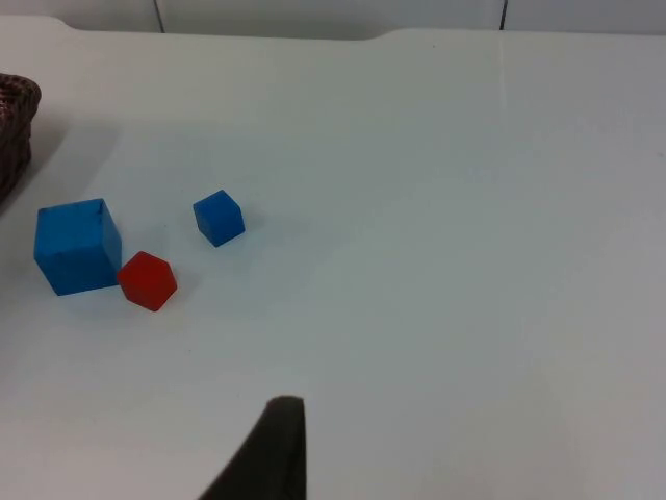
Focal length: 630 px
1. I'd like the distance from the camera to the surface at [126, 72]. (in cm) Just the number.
69.5
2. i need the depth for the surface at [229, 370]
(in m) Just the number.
0.448
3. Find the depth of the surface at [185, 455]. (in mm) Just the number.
409
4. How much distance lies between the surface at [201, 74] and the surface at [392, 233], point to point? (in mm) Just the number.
309
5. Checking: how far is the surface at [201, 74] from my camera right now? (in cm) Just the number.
68.8
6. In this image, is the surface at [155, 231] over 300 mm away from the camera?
yes
